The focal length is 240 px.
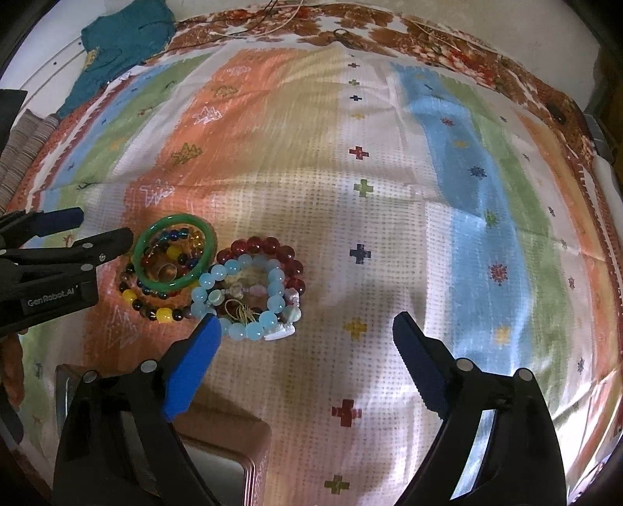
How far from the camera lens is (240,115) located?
24.8 centimetres

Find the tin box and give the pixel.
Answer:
[230,455]

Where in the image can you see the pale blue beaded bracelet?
(249, 297)

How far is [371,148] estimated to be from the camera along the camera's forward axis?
0.735 feet

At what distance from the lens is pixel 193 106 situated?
10.15 inches

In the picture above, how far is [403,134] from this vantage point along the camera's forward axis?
0.24 m

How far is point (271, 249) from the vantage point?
176 mm

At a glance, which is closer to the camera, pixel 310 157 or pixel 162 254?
pixel 162 254

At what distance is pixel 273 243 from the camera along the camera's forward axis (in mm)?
177

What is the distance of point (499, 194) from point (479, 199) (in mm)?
46

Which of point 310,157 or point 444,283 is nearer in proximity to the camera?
point 444,283

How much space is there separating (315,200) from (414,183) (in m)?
0.09

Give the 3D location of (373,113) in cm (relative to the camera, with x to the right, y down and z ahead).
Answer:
(7.7, -17.5, 25.2)

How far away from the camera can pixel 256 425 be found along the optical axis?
12.5 cm

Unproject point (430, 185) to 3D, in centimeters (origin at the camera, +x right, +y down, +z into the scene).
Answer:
(11.7, -6.8, 20.7)

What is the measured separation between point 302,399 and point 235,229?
0.14m

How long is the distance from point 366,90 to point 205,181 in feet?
0.84

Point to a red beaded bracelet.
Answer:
(272, 249)

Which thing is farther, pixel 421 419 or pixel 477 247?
pixel 477 247

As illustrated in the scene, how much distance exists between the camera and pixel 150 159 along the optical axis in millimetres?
221
